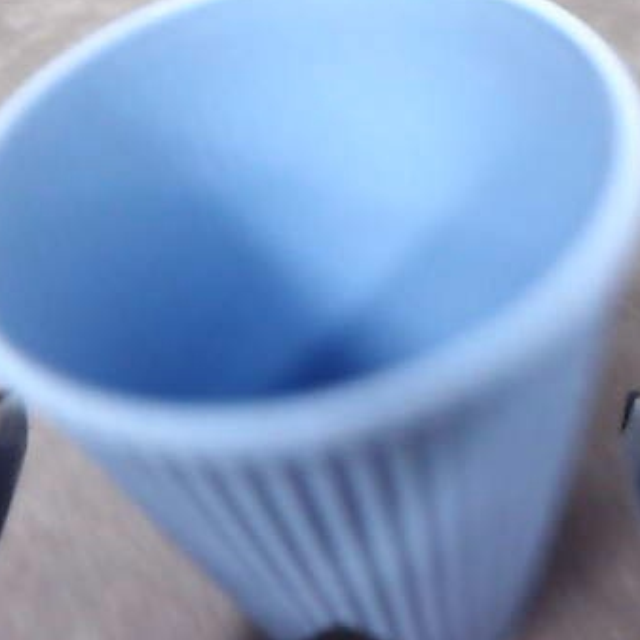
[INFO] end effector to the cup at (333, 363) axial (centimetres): 2.3
